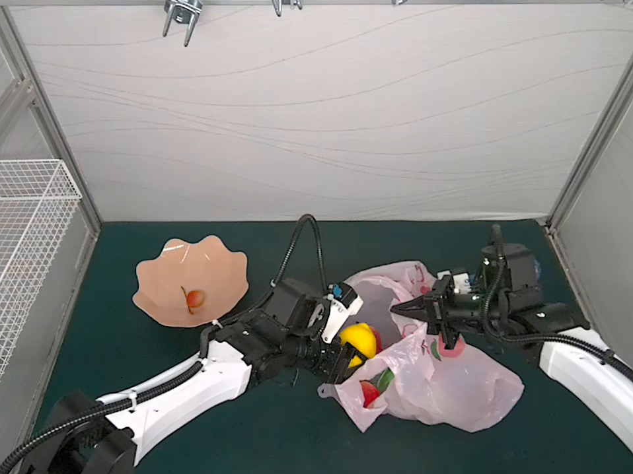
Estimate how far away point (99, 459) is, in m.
0.428
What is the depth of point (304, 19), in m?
0.895
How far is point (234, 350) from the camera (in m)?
0.599
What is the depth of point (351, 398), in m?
0.798
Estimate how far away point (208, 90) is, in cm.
99.3
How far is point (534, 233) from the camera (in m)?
1.261
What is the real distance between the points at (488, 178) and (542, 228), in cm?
21.3
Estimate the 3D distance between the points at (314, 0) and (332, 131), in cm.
31.5
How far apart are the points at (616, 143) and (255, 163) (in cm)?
80.2
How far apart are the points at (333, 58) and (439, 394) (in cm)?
65.2
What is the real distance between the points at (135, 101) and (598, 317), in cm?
114.0
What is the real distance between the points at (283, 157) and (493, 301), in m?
0.638
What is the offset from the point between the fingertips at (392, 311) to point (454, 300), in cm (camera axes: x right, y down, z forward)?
8.1, -2.3, -7.6
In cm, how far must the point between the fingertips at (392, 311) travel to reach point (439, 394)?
14.9
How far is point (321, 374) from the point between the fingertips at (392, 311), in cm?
16.0
